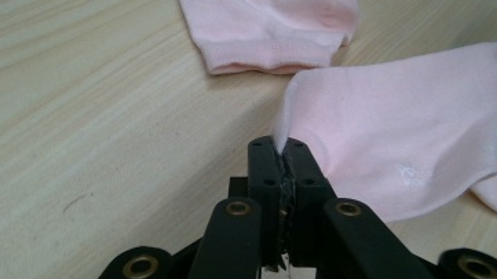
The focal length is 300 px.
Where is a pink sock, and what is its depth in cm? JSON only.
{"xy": [270, 26], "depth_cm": 17.6}
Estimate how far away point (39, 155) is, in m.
0.124
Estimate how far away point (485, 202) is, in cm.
15.2
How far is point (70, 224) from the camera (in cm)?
11.6
